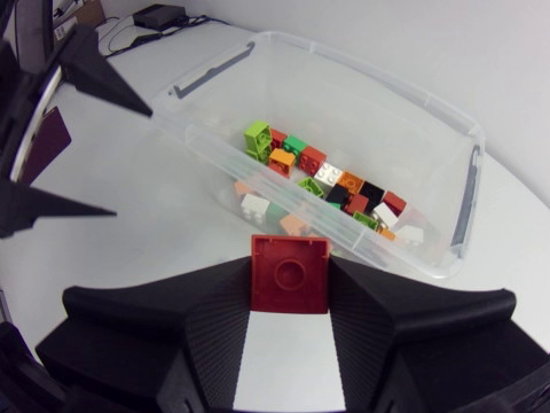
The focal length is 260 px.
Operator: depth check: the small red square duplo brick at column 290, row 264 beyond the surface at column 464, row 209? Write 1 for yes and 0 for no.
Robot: 0
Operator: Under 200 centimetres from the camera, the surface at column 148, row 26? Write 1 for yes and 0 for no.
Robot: 1
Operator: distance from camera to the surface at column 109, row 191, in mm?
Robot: The surface at column 109, row 191 sits about 367 millimetres away.
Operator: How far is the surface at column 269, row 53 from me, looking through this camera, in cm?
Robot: I'd estimate 28.6 centimetres.
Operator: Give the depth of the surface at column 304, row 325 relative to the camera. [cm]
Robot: Estimated at 27.6 centimetres.
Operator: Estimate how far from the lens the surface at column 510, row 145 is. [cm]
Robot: Close to 36.4 centimetres.
